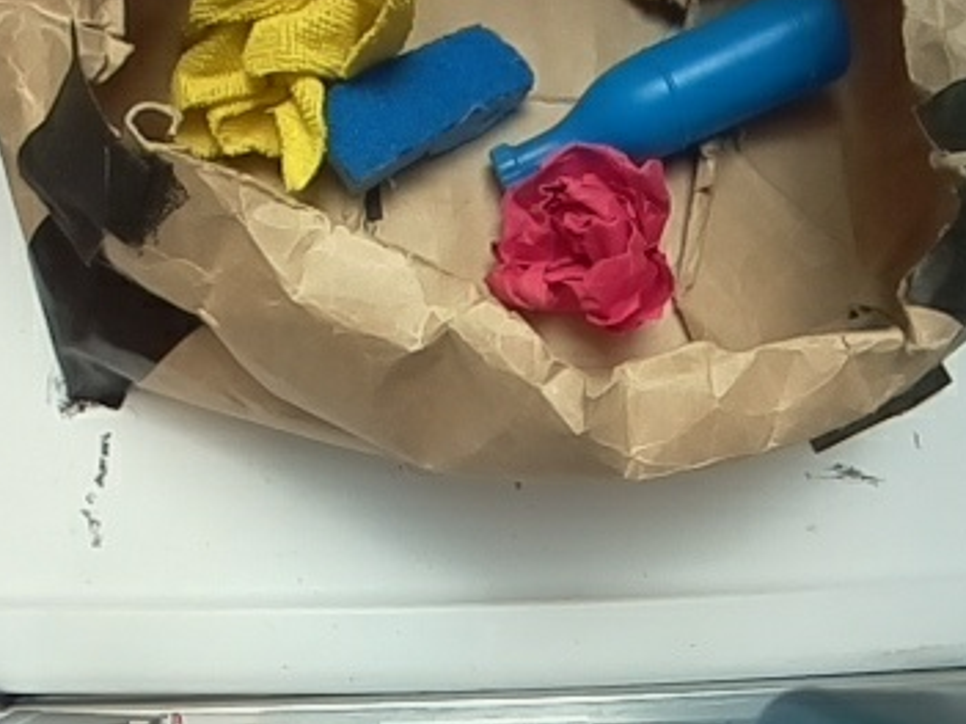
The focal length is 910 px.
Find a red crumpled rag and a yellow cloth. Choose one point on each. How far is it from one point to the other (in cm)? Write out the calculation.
Red crumpled rag: pixel (582, 235), depth ~ 25.3 cm
Yellow cloth: pixel (284, 4), depth ~ 25.2 cm
Offset in the image plane ~ 10.6 cm
Depth offset = 25.3 - 25.2 = 0.1 cm
Total distance = sqrt(offset in the image plane**2 + depth offset**2) = sqrt(10.6**2 + 0.1**2) = 10.6 cm
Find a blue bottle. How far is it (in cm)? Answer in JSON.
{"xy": [686, 86], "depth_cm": 26.3}
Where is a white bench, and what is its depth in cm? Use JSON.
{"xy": [466, 551], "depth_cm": 27.5}
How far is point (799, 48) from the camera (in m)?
0.26
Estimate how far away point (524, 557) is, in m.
0.28
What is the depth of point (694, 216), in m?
0.28
